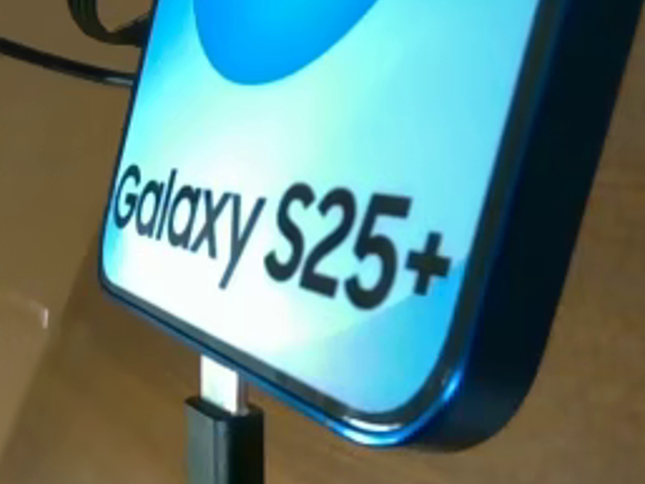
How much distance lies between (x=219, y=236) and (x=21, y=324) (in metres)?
0.858

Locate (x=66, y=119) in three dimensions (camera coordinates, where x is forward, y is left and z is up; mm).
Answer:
(877, 281, 134)

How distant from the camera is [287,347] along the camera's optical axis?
0.073 metres

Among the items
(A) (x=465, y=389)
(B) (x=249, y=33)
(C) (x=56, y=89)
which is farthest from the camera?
(C) (x=56, y=89)

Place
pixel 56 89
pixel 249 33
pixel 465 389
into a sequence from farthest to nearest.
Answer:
pixel 56 89 > pixel 249 33 > pixel 465 389

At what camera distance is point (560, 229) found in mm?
60

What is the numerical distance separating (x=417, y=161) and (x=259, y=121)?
2.4 centimetres

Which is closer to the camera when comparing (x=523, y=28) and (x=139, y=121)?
(x=523, y=28)

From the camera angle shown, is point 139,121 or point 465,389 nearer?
point 465,389

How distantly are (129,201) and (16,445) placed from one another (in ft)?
2.731

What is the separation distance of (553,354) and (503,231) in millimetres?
326

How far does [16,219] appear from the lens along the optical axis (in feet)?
2.830

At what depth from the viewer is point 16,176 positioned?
2.817 ft

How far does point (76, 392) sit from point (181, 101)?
28.52 inches

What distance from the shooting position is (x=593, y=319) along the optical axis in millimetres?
362

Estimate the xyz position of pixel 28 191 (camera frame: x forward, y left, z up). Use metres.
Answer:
(0.865, 0.321, 0.055)

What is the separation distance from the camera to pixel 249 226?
0.266 feet

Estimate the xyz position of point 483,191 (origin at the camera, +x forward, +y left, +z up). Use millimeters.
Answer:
(60, -11, 3)

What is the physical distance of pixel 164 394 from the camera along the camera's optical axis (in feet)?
2.060

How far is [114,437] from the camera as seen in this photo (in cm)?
66.5

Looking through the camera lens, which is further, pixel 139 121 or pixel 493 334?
pixel 139 121

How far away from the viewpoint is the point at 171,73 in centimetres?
10.4

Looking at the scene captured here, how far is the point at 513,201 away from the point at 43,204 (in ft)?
2.882
